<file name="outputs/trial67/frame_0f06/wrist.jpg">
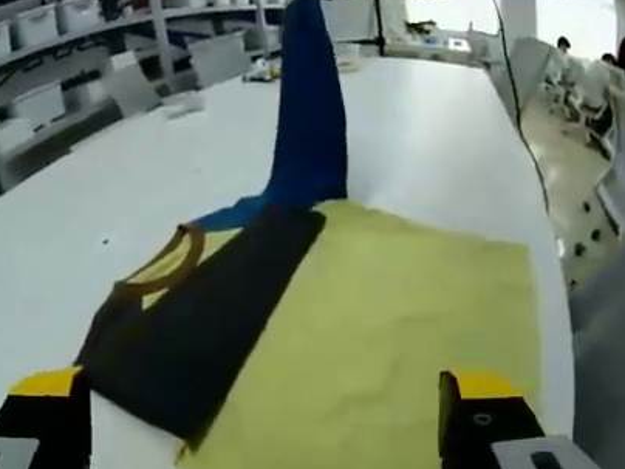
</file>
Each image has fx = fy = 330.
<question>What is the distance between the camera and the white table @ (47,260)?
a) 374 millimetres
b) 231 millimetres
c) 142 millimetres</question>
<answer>a)</answer>
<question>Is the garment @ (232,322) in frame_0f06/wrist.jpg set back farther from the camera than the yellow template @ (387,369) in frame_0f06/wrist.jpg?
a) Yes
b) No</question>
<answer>a)</answer>
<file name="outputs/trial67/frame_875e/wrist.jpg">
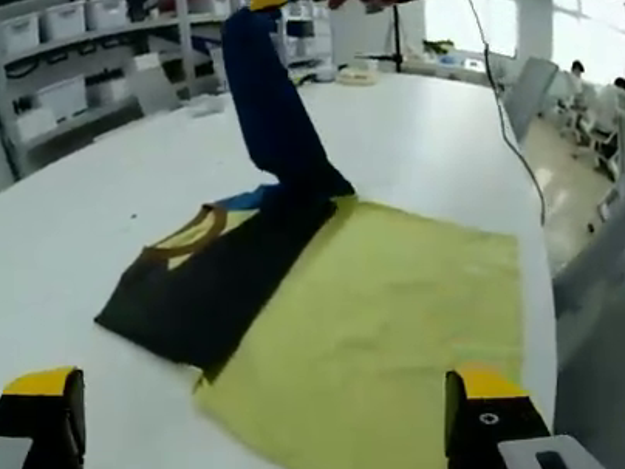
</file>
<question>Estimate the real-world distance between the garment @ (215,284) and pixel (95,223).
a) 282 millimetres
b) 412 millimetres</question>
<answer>a)</answer>
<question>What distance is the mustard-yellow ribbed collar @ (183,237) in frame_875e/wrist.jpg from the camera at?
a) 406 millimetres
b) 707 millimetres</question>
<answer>a)</answer>
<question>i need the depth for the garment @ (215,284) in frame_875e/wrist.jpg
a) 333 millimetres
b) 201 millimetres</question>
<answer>a)</answer>
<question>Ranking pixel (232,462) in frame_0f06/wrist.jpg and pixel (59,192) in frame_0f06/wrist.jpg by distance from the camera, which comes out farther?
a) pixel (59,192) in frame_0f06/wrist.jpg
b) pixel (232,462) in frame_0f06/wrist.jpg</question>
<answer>a)</answer>
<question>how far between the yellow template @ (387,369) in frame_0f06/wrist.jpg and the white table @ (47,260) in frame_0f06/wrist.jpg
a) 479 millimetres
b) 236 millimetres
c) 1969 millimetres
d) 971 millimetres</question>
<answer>a)</answer>
